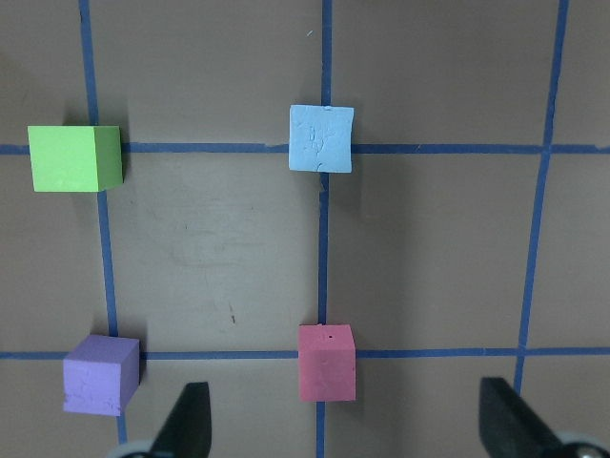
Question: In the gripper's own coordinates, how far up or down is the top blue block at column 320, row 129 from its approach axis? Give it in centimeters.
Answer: The gripper's vertical error to the top blue block at column 320, row 129, expressed in its own frame, is 12cm up.

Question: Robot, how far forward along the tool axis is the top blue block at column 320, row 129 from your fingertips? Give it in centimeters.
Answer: 27cm ahead.

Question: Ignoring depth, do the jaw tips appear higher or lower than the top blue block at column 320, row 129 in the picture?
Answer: In the picture, the jaw tips appear lower than the top blue block at column 320, row 129.

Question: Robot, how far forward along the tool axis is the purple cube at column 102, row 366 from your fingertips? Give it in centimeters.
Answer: 28cm ahead.

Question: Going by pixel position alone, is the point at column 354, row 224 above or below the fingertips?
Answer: In the picture, the point at column 354, row 224 is above the fingertips.

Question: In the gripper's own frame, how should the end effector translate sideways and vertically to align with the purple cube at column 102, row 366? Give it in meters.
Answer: The sideways and vertical offset from the gripper's axis to the purple cube at column 102, row 366 is 0.22m to the left and 0.11m down.

